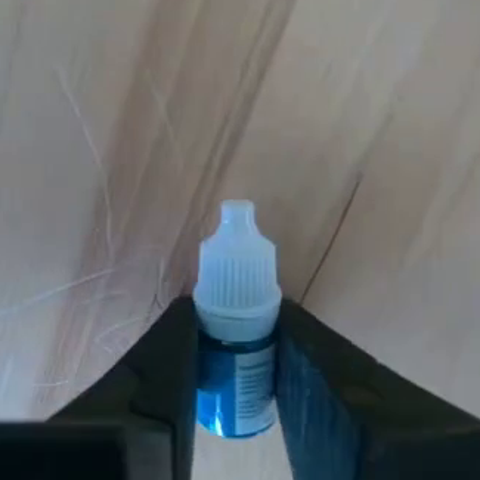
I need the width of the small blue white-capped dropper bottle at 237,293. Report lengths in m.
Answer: Roughly 0.014 m.
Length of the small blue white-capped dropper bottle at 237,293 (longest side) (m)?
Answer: Roughly 0.047 m.
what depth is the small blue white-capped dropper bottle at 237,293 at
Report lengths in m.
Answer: Roughly 0.087 m.
